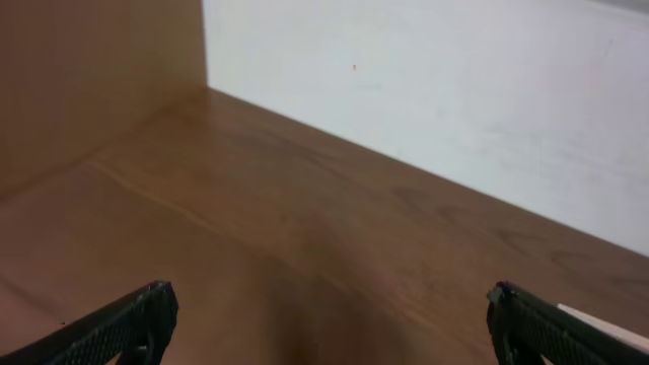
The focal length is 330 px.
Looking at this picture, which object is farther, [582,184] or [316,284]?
[582,184]

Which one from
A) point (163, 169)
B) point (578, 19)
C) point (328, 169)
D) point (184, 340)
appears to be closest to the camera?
point (184, 340)

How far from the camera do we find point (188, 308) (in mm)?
406

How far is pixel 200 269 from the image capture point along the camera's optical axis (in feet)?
1.47

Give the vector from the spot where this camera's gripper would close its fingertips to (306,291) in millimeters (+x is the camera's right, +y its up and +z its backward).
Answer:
(-27, -114, -356)

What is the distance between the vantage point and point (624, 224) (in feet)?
1.98

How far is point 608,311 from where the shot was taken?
515 mm

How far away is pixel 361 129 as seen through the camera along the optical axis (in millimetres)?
705

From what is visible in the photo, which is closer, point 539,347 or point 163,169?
point 539,347

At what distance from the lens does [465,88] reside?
0.57 metres

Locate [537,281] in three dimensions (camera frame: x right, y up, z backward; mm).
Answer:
(346, -161, -534)

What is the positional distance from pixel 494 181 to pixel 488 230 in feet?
0.36

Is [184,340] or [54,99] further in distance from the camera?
[54,99]

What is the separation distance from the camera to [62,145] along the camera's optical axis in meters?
0.52

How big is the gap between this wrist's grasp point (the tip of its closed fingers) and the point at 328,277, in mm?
393

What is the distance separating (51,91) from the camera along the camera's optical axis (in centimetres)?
47.4

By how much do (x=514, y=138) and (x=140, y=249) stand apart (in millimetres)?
635

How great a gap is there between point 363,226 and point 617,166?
0.44 m

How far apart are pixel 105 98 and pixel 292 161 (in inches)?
13.38

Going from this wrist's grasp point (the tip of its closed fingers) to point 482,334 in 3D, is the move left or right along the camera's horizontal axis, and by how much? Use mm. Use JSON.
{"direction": "right", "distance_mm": 215}

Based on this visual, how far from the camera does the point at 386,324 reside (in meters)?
0.44

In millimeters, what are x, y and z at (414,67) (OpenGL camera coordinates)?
(155, 206, -583)

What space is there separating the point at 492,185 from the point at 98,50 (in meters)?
0.74

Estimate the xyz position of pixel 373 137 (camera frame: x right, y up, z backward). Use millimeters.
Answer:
(100, 98, -704)

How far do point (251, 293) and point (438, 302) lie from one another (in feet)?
0.87

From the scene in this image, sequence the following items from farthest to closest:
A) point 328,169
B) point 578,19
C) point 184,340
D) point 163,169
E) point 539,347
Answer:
point 328,169, point 163,169, point 578,19, point 184,340, point 539,347

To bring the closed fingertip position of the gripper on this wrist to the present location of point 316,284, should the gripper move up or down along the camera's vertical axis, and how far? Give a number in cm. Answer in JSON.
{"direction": "down", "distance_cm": 10.8}
